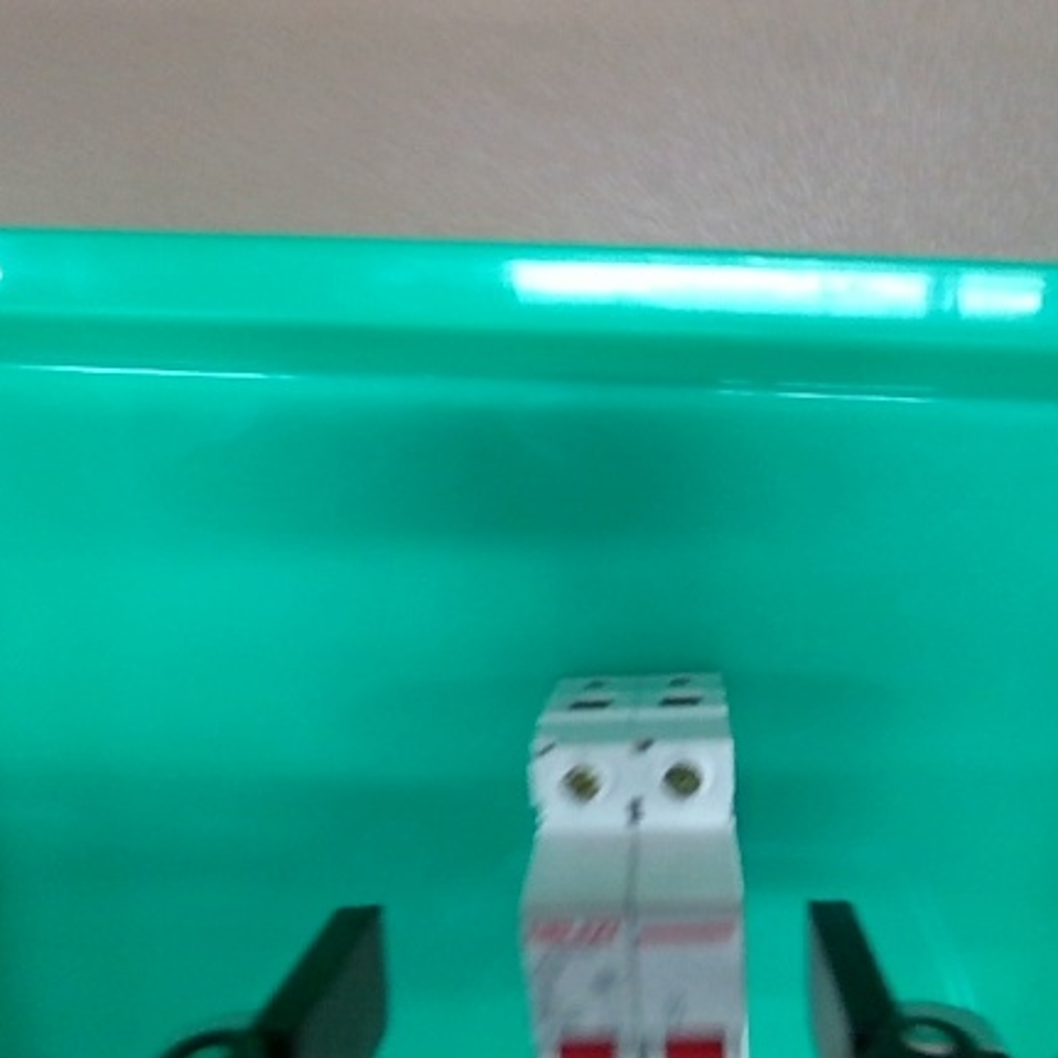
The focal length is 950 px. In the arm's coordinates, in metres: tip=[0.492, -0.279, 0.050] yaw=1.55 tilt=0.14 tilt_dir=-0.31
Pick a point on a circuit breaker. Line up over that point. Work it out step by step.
Circuit breaker: at (632, 909)
Spot straight below the gripper: (593, 938)
Error right in the image ~ 0.007 m
Error up in the image ~ 0.013 m
Image right, in the arm's axes = (cos(yaw), sin(yaw)) = (cos(1.55), sin(1.55)) = (0.021, 1.000)
Image up, in the arm's axes = (-sin(yaw), cos(yaw)) = (-1.000, 0.021)
Move = error right * image right + error up * image up = 0.007 * (0.021, 1.000) + 0.013 * (-1.000, 0.021) = (-0.013, 0.007) m
Target = tip + move = (0.492, -0.279) + (-0.013, 0.007) = (0.479, -0.272) m
Distance to move = sqrt((-0.013)**2 + 0.007**2) = 0.015 m
Lined up before the move (within 0.02 m)? 0.015 < 0.02, so yes
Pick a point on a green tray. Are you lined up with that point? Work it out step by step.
Green tray: at (1039, 553)
Spot straight below the gripper: (593, 938)
Error right in the image ~ 0.090 m
Error up in the image ~ 0.057 m
Image right, in the arm's axes = (cos(yaw), sin(yaw)) = (cos(1.55), sin(1.55)) = (0.021, 1.000)
Image up, in the arm's axes = (-sin(yaw), cos(yaw)) = (-1.000, 0.021)
Move = error right * image right + error up * image up = 0.090 * (0.021, 1.000) + 0.057 * (-1.000, 0.021) = (-0.055, 0.091) m
Target = tip + move = (0.492, -0.279) + (-0.055, 0.091) = (0.437, -0.188) m
Distance to move = sqrt((-0.055)**2 + 0.091**2) = 0.106 m
Lined up (within 0.02 m)? 0.106 >= 0.02, so no
